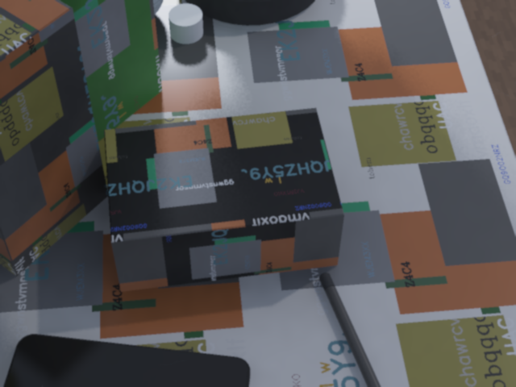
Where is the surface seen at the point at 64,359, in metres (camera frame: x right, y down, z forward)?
(-0.131, 0.112, 0.621)

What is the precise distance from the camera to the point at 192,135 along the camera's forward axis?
2.213ft

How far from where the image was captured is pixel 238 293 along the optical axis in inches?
26.17

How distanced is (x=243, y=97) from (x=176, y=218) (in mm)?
193

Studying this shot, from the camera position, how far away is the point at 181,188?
0.644m

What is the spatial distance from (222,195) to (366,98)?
20.5 cm

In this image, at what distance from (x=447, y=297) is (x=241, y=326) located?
15.0cm

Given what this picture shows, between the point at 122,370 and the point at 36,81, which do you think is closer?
the point at 36,81

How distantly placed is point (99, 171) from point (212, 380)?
183 mm

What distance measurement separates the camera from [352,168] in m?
0.739

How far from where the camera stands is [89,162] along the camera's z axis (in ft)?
2.207

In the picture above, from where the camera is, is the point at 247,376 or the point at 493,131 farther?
the point at 493,131

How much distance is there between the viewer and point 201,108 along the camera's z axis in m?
0.778

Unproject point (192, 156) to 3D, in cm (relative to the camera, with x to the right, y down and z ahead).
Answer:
(-4.7, -2.7, 66.2)

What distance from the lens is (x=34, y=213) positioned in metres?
0.649

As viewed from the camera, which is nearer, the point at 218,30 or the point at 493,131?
the point at 493,131

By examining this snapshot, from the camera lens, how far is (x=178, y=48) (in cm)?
82.3

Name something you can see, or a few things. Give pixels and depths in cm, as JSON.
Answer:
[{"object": "box", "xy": [221, 199], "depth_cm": 63.8}]
